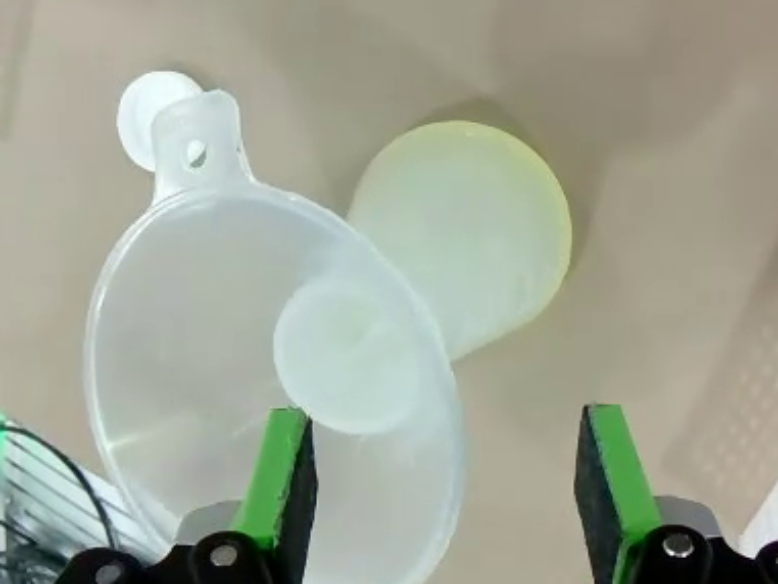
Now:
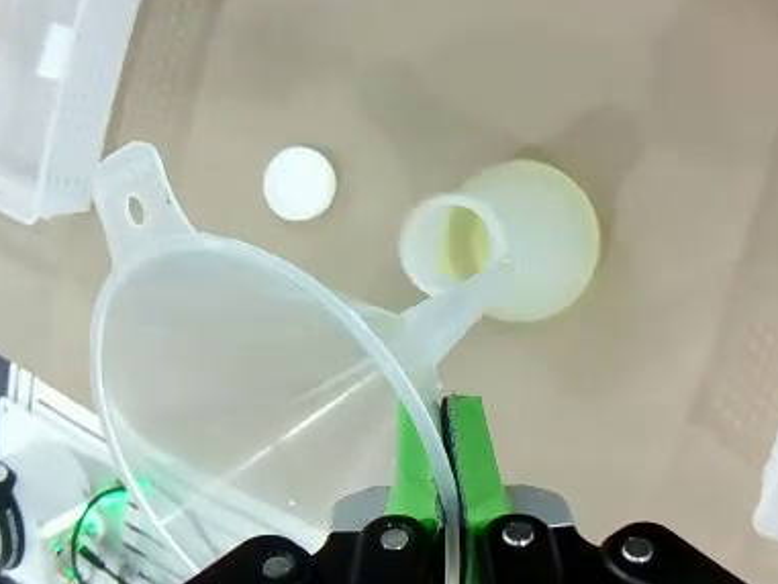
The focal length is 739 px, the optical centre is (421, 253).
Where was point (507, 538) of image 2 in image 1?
on the gripper
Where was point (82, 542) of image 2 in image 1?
out of view
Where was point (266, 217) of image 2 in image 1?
[124, 159]
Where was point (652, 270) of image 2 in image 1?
[636, 284]
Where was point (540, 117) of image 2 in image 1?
[500, 55]
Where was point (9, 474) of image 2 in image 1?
out of view
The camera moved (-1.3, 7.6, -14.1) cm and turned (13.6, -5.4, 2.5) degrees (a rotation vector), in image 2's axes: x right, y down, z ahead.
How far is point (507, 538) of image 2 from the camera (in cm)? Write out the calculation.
Same point in image 1: it moves with the camera, so can't triangulate
Depth ≈ 10.3 cm
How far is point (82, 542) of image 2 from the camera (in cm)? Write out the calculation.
Same point in image 1: out of view, so can't triangulate
Depth ≈ 76.1 cm
